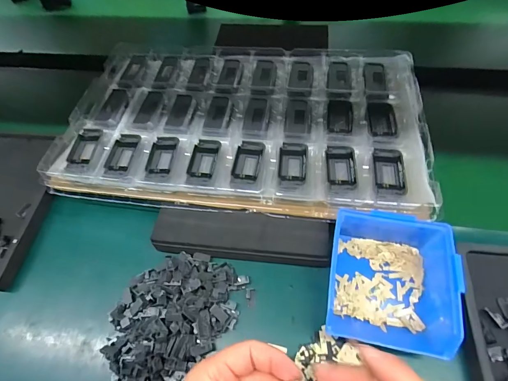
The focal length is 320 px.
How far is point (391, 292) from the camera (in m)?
0.32
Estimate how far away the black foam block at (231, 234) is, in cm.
40.1
